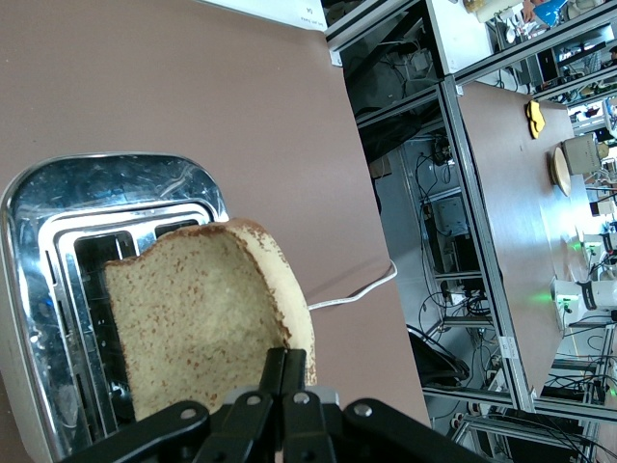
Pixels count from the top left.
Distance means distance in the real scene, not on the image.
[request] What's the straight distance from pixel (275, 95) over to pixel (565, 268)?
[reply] The distance of pixel (275, 95) from pixel (565, 268) is about 205.0 cm.
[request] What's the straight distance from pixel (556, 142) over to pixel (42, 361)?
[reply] The distance of pixel (556, 142) from pixel (42, 361) is about 289.9 cm.
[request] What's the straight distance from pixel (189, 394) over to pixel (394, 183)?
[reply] The distance of pixel (189, 394) from pixel (394, 183) is about 218.1 cm.
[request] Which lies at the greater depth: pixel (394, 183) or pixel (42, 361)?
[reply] From the camera's viewpoint, the farther of pixel (394, 183) and pixel (42, 361) is pixel (394, 183).
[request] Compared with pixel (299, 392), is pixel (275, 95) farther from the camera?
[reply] Yes.
